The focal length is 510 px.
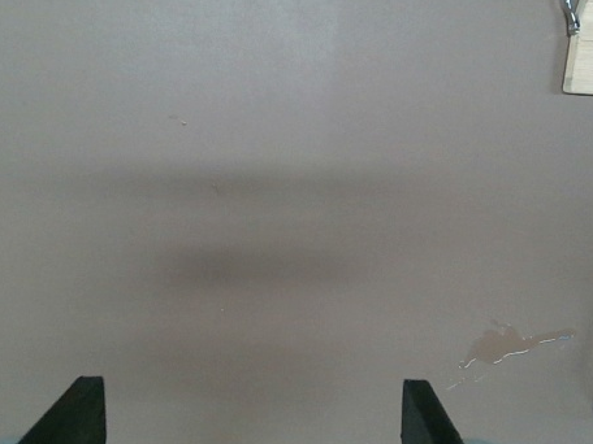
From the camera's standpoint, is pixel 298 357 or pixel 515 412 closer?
pixel 298 357

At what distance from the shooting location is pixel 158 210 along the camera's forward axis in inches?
21.52

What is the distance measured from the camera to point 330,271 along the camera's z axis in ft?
1.91

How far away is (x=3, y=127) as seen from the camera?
1.675ft

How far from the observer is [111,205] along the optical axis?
541 mm

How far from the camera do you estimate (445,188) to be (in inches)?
22.24

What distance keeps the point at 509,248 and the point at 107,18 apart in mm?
505

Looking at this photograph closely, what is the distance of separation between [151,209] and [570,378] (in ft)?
1.82

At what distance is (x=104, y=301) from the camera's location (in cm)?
57.0

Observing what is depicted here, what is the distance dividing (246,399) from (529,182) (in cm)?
41.8

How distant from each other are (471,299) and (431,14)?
0.33m

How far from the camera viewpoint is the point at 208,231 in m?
0.56

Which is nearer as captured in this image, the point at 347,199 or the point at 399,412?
the point at 347,199

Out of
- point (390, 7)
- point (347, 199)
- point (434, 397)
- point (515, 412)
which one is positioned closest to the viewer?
point (434, 397)

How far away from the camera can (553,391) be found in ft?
2.12

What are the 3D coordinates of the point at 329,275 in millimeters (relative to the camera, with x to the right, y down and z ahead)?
(38, 61, 582)

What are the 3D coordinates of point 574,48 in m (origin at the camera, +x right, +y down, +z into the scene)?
(0.295, -0.184, 0.528)

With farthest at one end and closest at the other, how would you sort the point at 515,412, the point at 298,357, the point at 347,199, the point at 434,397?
the point at 515,412 > the point at 298,357 > the point at 347,199 > the point at 434,397

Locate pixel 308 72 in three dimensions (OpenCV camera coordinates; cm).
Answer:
(1.3, -15.7, 51.9)

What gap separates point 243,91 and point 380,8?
0.16 metres

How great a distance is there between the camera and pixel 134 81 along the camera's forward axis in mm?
508

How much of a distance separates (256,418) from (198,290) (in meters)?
0.18

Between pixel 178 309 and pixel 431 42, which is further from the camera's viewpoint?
pixel 178 309
